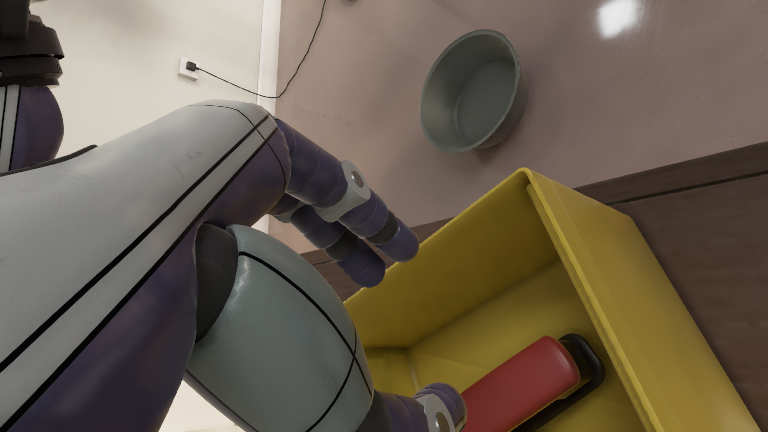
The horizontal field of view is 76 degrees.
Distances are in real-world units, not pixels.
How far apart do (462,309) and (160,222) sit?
349mm

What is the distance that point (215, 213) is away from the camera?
0.287ft

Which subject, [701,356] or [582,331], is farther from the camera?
[582,331]

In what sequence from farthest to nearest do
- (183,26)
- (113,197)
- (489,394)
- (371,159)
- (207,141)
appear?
(183,26), (371,159), (489,394), (207,141), (113,197)

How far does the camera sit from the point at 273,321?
81 millimetres

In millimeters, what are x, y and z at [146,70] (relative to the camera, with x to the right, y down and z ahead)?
(-1029, -630, 2136)

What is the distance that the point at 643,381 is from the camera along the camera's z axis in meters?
0.193

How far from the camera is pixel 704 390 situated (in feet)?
0.763

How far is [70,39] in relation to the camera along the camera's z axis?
1.956 m

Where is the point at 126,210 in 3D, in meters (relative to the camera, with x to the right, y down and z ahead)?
(-0.036, -0.001, 0.068)

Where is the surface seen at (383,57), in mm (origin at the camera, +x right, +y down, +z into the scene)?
(-2, -612, 1905)

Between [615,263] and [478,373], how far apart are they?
177mm

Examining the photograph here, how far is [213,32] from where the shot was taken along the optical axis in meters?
2.390

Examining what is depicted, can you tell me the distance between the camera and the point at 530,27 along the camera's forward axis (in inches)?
55.26

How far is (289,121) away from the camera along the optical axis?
7.848 feet

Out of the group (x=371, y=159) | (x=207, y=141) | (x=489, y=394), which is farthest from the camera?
(x=371, y=159)

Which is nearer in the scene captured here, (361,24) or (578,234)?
(578,234)

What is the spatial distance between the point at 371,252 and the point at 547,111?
1.242m

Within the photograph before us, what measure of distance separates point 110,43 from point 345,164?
2312 millimetres

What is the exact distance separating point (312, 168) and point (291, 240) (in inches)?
82.35

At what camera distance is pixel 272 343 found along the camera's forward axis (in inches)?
3.20

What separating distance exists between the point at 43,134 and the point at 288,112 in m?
2.277

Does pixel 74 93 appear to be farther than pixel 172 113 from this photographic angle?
Yes
